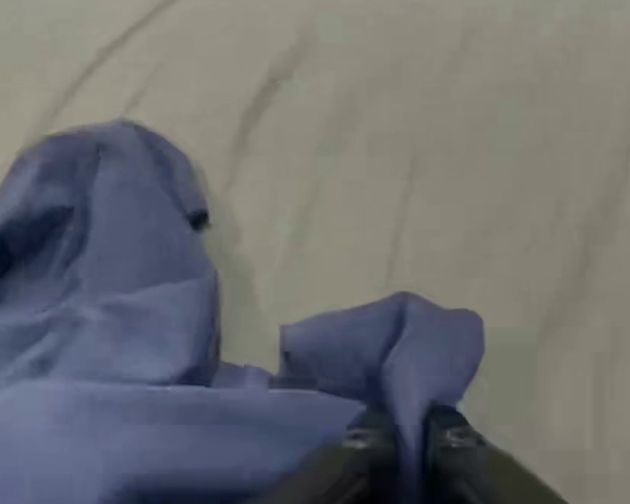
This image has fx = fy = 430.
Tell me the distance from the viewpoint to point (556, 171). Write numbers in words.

six inches

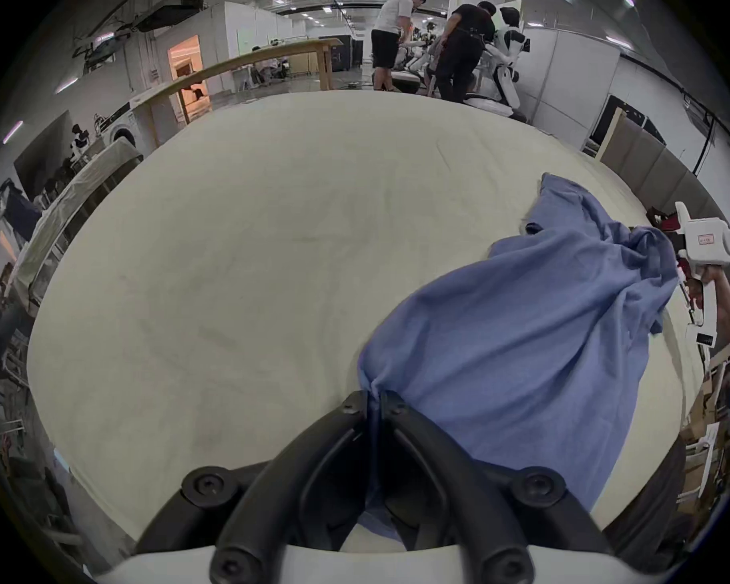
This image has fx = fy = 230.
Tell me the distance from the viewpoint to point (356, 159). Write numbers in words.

eleven inches

